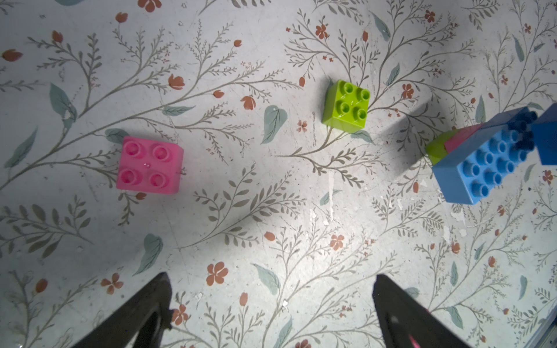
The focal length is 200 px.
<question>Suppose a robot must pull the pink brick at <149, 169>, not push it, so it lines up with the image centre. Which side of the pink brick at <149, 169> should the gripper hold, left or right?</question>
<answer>right</answer>
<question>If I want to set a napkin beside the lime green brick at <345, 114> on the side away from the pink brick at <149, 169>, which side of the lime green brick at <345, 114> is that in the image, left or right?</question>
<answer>right</answer>
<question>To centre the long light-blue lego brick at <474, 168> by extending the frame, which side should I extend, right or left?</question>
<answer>right</answer>
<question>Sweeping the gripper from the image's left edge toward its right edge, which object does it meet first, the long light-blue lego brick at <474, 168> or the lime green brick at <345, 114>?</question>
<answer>the lime green brick</answer>
